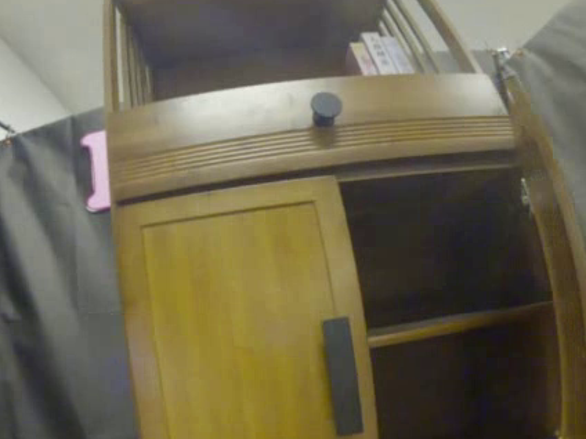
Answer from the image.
<question>I need to know: is the wooden shoe cabinet at column 282, row 149 nearer the camera than the spot at column 50, row 238 is? True or false?</question>
<answer>True</answer>
<question>What distance separates the spot at column 140, row 341 from the camera? Measure in cm. Digits only.</question>
<answer>49.9</answer>
<question>Say the depth of the spot at column 360, row 365. Measure in cm. Digits only.</question>
<answer>50.0</answer>
